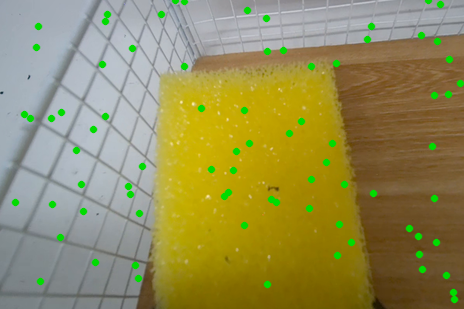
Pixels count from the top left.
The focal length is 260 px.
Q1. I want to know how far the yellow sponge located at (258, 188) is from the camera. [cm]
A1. 8.4

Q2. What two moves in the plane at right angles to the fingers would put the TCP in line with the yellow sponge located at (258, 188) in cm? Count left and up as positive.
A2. (0.2, 4.0)

